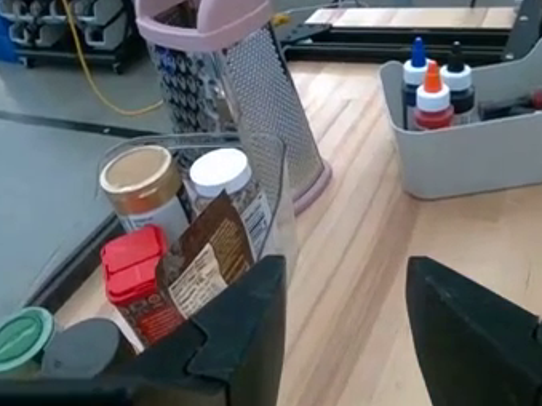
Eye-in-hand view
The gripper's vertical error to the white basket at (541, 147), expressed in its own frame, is 5.8 centimeters down.
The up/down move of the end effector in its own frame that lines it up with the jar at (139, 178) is 6.8 centimeters down.
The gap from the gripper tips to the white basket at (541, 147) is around 38.5 centimeters.
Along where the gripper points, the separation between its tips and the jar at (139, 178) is 27.7 centimeters.
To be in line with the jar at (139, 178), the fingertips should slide 13.4 centimeters to the left.
